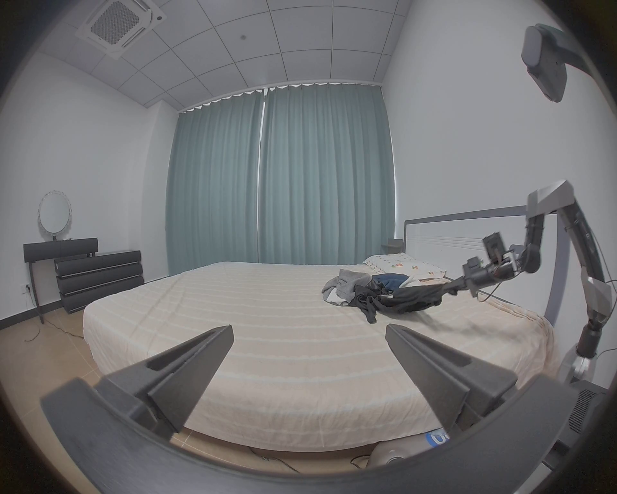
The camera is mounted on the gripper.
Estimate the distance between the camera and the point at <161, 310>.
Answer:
1.8 feet
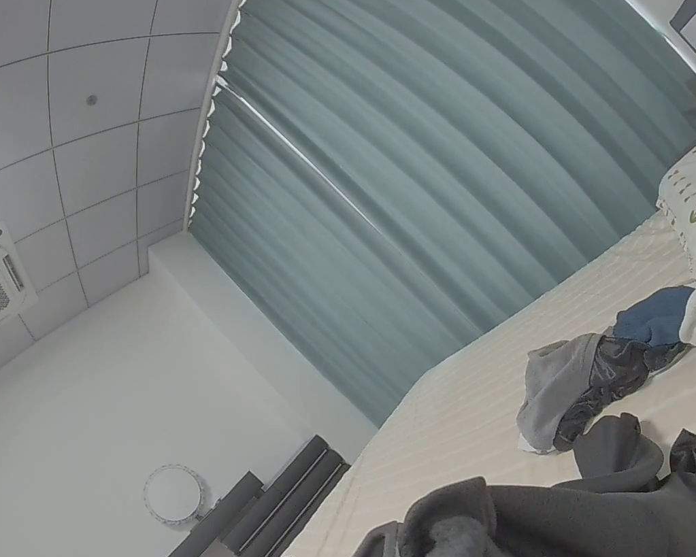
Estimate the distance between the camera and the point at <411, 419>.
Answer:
4.6 feet
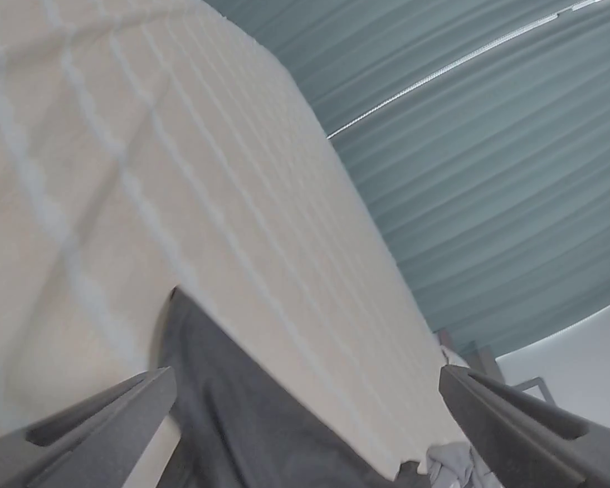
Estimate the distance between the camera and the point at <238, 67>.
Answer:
1.8 feet
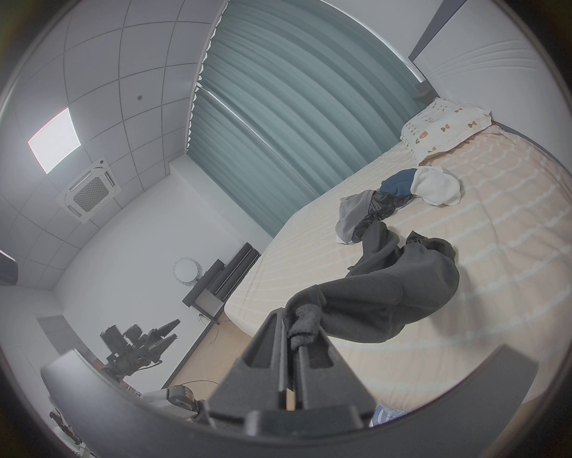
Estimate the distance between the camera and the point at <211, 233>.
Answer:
10.2 feet
